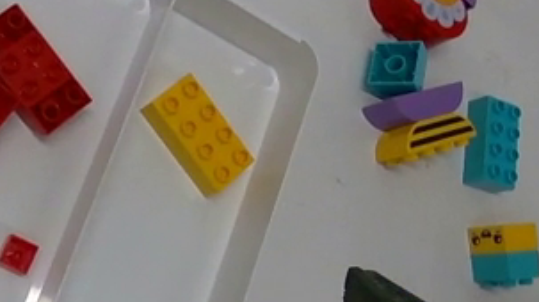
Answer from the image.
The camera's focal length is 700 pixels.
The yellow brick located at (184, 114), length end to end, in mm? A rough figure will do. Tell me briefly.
Estimated 62 millimetres.
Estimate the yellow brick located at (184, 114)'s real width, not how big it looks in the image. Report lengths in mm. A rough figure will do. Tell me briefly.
Around 35 millimetres, I'd say.
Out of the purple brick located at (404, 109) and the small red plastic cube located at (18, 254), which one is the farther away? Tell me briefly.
the purple brick
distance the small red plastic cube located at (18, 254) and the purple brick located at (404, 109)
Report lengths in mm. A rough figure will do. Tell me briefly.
About 259 millimetres.
